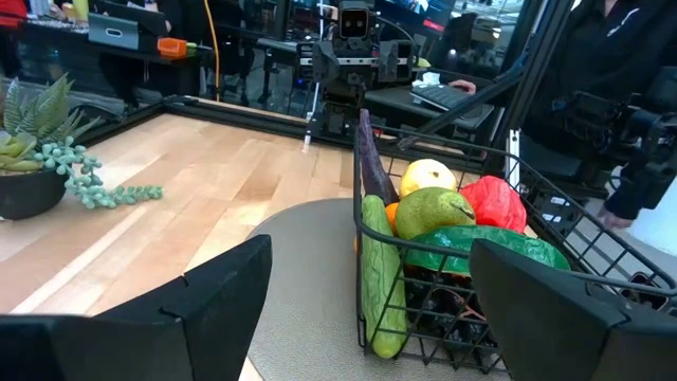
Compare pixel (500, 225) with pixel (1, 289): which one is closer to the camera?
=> Pixel (1, 289).
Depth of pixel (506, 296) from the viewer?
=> 3.4 inches.
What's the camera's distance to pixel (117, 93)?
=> 88.6 inches.
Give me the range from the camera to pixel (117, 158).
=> 20.3 inches.
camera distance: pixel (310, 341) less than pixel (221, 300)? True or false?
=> False.
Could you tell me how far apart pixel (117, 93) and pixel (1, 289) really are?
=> 95.9 inches.
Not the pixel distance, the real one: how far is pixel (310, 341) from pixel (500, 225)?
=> 9.0 inches.
